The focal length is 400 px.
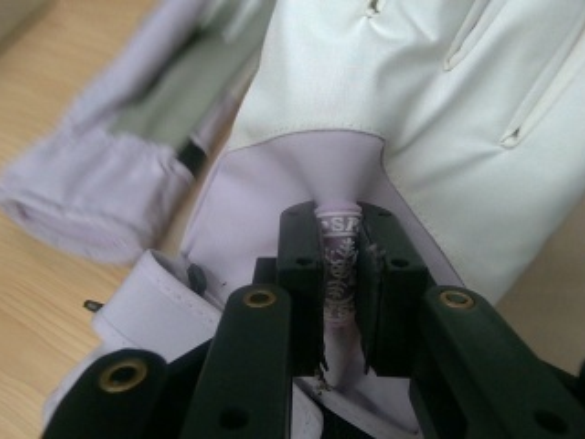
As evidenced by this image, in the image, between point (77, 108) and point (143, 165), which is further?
point (77, 108)

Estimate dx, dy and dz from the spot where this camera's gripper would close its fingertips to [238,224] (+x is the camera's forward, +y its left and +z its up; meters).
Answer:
(0.003, 0.025, 0.005)

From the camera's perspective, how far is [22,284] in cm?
23.1

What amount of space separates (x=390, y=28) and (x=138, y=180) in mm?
159

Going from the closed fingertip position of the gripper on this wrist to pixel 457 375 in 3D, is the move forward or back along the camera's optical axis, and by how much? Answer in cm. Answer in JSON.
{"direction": "back", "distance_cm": 5.6}

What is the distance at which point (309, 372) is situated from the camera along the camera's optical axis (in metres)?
0.08

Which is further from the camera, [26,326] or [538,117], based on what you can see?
[26,326]

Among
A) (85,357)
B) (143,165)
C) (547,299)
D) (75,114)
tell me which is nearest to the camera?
(547,299)

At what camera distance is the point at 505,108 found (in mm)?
110

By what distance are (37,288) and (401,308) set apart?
22.6 centimetres

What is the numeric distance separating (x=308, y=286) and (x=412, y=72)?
0.07 meters

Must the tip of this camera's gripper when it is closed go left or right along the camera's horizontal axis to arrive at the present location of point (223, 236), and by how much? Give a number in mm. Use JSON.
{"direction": "left", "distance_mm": 30}

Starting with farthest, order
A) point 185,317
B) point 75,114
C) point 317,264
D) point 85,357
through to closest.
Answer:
point 75,114, point 85,357, point 185,317, point 317,264

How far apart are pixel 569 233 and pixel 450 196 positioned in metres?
0.10

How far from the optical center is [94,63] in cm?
32.3

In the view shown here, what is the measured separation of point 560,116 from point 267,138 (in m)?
0.08

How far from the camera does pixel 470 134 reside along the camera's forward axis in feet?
0.37

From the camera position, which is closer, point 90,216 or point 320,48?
point 320,48

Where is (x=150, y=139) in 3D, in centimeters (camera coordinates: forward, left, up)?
(23.1, 8.2, 4.6)

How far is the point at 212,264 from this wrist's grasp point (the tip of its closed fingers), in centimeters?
3.5

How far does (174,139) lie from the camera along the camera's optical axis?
0.751ft

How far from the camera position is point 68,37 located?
350mm

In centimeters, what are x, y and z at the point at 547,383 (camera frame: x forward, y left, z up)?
(5.1, -3.3, -2.1)

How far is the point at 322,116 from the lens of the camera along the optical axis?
10.1 cm

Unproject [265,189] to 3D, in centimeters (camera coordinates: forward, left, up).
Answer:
(11.1, 0.7, 0.8)

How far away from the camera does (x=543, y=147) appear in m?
0.11

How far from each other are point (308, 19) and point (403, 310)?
0.277 ft
